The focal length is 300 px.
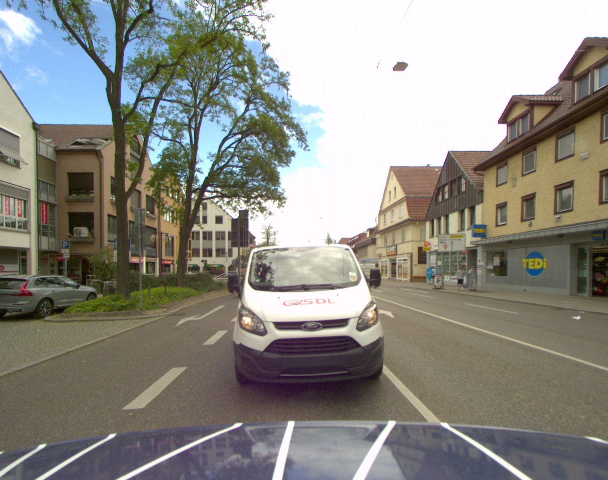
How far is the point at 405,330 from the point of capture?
25.2ft

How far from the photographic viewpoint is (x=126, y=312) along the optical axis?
10599mm

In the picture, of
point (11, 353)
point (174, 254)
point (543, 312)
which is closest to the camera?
point (11, 353)

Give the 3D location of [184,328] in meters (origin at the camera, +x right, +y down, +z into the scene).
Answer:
(-3.70, 2.75, 8.80)

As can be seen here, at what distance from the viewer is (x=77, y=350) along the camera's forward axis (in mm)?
6273

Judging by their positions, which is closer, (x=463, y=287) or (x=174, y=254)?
(x=463, y=287)

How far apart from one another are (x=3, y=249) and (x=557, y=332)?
99.6ft

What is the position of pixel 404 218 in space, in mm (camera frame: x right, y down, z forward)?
(12161, -2469, 37257)

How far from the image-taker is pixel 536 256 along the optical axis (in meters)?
17.3

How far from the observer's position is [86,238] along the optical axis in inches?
925

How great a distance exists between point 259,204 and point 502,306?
15.3 m

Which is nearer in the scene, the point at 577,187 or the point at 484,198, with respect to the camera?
the point at 577,187

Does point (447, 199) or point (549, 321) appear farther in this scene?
point (447, 199)

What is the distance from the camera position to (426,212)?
35.5m

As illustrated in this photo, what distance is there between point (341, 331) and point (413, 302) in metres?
12.0

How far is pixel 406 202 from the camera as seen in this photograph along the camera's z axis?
36885 millimetres

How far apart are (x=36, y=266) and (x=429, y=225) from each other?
33040mm

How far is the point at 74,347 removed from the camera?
6.60 meters

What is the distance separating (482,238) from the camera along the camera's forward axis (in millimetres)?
21764

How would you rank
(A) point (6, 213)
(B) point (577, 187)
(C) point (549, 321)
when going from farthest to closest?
(A) point (6, 213) → (B) point (577, 187) → (C) point (549, 321)

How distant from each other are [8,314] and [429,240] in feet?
101

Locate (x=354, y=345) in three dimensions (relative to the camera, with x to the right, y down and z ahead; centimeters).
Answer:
(54, 115, 315)

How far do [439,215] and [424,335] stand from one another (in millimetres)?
23904
